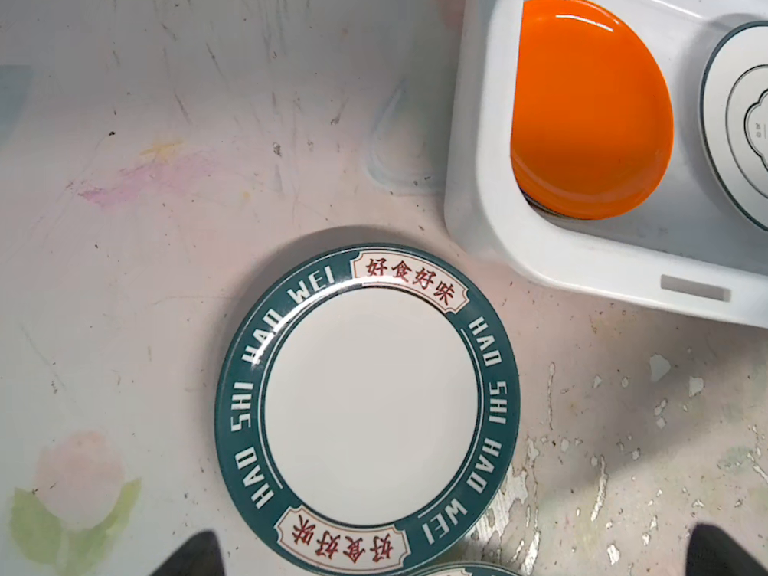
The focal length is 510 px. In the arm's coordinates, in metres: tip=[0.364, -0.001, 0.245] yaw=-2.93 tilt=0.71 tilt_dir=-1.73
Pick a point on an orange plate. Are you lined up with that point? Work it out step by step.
Orange plate: at (591, 103)
Where the gripper would land if lowered vertically: (332, 417)
Offset right in the picture ≈ 0.169 m
Offset up in the picture ≈ 0.198 m
Picture right, in the arm's axes = (cos(yaw), sin(yaw)) = (cos(-2.93), sin(-2.93)) = (-0.978, -0.210)
Picture up, in the arm's axes = (-sin(yaw), cos(yaw)) = (0.210, -0.978)
Move = offset right · picture right + offset up · picture up = 0.169 · (-0.978, -0.210) + 0.198 · (0.210, -0.978) = (-0.124, -0.229) m
Target = tip + move = (0.364, -0.001) + (-0.124, -0.229) = (0.240, -0.230) m
Distance to move = √((-0.124)² + (-0.229)²) = 0.260 m
Lined up (within 0.02 m)? 0.260 ≥ 0.02, so no
